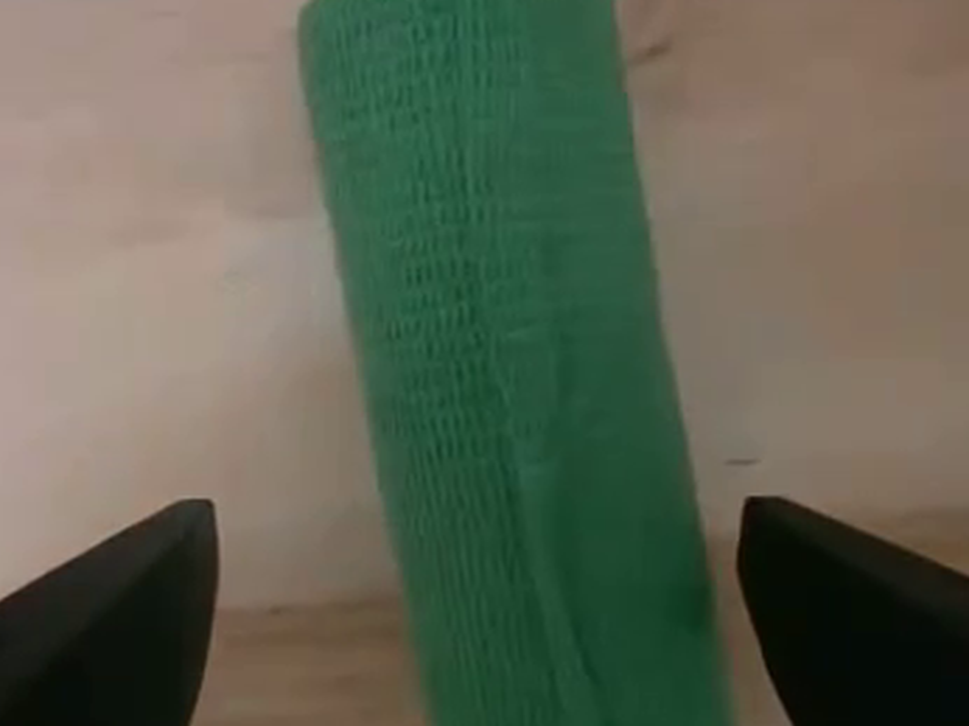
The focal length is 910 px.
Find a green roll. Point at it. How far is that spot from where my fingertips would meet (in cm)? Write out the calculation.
Where the fingertips would meet: at (493, 540), depth ≈ 11.0 cm
Green roll: at (522, 374), depth ≈ 9.8 cm
Forward = object depth - fingertip depth = 9.8 - 11.0 = -1.2 cm
Right of the fingertips ≈ 0.2 cm
Down from the fingertips ≈ -2.0 cm
Straight-line distance = √(forward² + right² + down²) = √((-1.2)² + 0.2² + (-2.0)²) = 2.3 cm
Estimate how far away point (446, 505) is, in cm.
10.1
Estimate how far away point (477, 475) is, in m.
0.099
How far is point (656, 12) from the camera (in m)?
0.130
